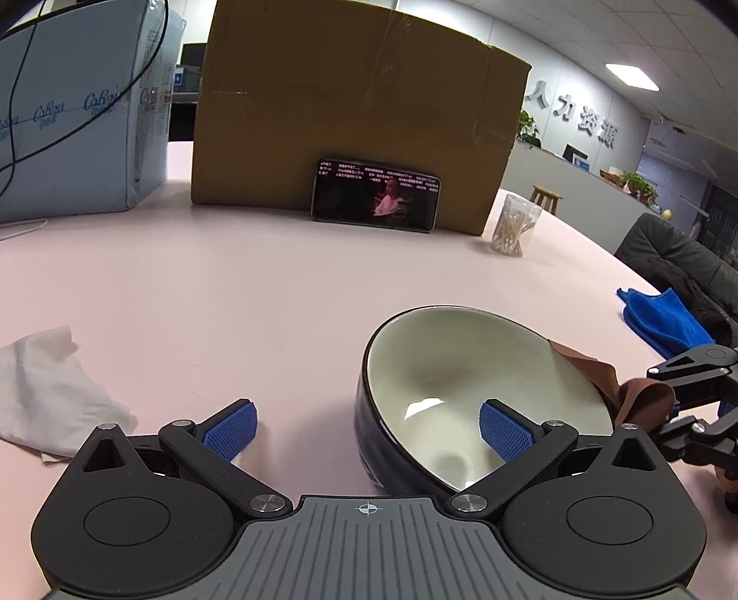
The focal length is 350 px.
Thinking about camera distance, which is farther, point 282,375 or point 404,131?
point 404,131

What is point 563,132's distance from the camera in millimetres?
3855

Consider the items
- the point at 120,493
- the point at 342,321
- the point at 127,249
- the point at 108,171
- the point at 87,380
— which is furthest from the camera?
the point at 108,171

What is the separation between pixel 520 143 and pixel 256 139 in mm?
2927

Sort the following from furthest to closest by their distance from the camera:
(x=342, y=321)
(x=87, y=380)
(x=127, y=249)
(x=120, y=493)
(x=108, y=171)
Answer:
(x=108, y=171)
(x=127, y=249)
(x=342, y=321)
(x=87, y=380)
(x=120, y=493)

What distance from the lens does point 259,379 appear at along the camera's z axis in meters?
0.177

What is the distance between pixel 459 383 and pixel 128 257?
0.288 meters

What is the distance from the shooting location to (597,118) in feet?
12.248

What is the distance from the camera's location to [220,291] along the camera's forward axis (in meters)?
0.238

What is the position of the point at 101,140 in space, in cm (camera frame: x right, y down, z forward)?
(-31.3, -21.0, 26.7)

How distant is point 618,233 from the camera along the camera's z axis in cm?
289.0

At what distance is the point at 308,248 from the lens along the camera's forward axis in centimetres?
32.9

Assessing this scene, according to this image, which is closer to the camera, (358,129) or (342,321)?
(342,321)

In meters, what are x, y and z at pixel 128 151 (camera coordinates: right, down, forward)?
(-0.284, -0.198, 0.295)

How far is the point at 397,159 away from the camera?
15.87 inches

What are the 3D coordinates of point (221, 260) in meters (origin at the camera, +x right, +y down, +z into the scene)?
(-0.128, -0.051, 0.274)

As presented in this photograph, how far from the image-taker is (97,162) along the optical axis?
0.280 meters

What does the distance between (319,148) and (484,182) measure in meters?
0.232

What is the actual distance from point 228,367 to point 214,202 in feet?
0.961

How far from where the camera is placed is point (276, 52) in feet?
0.962

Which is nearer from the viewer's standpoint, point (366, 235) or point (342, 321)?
point (342, 321)

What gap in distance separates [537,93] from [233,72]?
15.993ft

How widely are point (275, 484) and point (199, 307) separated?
0.140m
